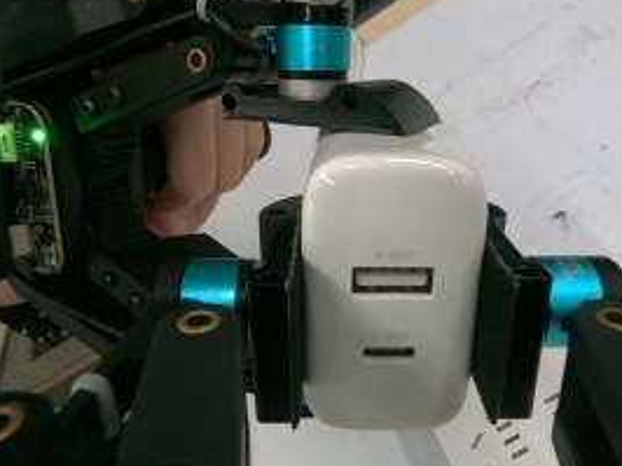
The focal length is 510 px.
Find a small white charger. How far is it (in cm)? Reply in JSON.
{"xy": [396, 197], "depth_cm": 8.1}
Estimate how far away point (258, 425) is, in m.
0.326
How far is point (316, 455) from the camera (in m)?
0.296
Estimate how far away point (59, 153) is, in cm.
13.3
